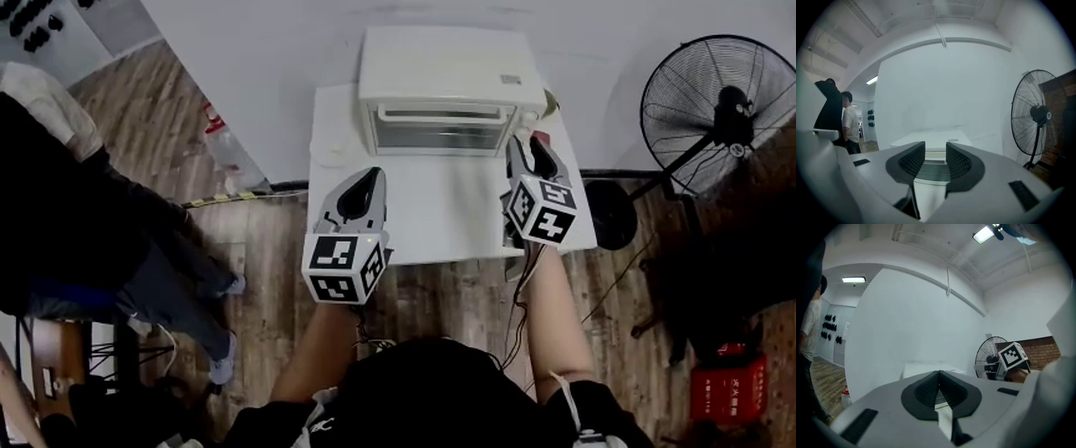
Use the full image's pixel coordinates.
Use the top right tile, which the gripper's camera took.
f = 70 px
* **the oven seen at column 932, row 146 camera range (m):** 0.26
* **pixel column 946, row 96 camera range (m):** 0.58
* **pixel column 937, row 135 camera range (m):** 0.43
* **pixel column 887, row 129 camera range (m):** 0.64
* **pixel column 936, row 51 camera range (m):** 0.63
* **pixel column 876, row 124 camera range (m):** 0.67
